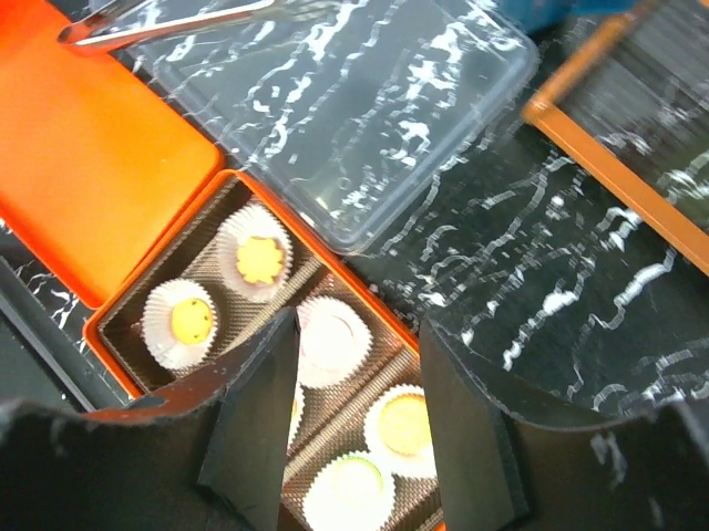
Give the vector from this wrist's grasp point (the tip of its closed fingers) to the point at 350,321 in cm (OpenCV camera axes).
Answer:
(-0.5, 2.3, 20.6)

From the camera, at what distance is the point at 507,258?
0.371 metres

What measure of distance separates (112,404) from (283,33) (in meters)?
0.403

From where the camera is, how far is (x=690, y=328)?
1.130 feet

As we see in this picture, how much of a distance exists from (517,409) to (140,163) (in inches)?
17.98

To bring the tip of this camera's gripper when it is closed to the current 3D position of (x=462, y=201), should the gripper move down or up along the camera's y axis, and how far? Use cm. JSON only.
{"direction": "up", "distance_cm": 7.9}

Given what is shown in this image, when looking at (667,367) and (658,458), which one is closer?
(658,458)

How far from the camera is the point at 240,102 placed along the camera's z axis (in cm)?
41.9

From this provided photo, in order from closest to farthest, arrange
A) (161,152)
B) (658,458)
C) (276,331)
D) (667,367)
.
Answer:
(658,458) < (276,331) < (667,367) < (161,152)

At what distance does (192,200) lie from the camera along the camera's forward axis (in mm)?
415

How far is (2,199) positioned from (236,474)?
53.3 centimetres

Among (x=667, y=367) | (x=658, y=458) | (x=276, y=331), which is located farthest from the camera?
(x=667, y=367)

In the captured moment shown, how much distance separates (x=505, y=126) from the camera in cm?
37.7

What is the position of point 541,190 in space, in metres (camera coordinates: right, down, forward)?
(0.156, -0.068, 0.369)

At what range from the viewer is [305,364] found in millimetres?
361

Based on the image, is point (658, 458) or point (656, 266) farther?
point (656, 266)

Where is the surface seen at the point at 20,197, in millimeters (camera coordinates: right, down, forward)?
(-359, -77, 454)

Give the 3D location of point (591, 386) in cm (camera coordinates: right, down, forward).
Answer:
(19.1, 9.6, 35.5)

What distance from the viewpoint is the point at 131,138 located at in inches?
17.17

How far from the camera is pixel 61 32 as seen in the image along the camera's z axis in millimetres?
434

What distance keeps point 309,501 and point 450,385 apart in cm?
31.8

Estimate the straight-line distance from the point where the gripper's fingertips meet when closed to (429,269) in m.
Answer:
0.241

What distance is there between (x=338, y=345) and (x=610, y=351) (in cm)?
22.4

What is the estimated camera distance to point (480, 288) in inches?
14.70

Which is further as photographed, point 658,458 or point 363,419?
point 363,419

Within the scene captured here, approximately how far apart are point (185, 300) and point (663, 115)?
1.434 ft

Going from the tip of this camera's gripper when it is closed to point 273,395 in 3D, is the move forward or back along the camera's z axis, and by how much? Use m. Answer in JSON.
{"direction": "back", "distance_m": 0.040}
